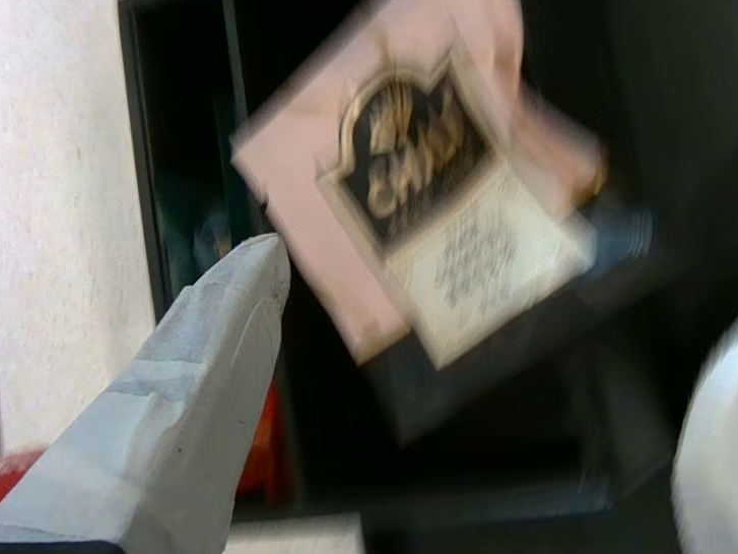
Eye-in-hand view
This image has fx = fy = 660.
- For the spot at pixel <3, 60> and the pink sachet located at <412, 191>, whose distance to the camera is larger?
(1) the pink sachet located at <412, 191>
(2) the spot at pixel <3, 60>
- (2) the spot at pixel <3, 60>
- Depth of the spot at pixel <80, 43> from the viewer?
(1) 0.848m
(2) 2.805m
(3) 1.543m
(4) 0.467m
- (4) 0.467m
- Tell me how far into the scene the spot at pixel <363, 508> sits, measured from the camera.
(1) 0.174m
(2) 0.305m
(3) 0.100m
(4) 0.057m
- (1) 0.174m
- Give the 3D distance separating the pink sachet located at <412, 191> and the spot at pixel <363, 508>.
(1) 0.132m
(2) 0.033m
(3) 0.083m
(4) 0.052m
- (3) 0.083m
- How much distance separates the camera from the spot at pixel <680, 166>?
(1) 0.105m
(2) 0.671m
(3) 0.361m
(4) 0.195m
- (4) 0.195m
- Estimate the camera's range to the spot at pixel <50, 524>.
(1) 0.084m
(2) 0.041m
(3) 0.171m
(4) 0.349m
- (1) 0.084m
